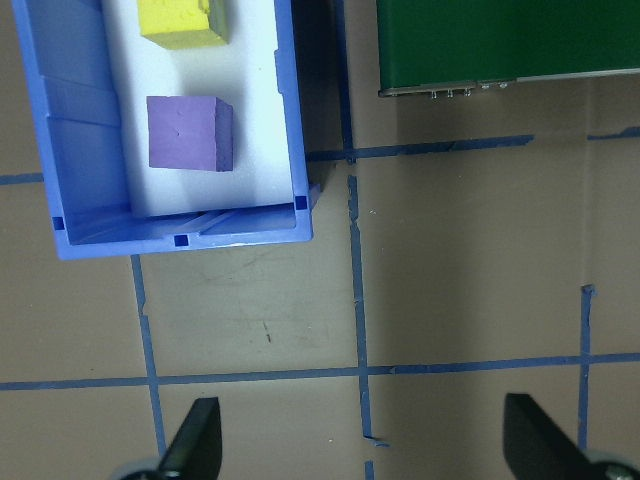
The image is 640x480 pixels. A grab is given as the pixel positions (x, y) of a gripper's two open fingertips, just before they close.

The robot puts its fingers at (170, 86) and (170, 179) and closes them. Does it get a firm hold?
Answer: Yes

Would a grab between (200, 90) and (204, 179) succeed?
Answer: Yes

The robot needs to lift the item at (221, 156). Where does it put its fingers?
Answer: [[162, 170], [227, 96]]

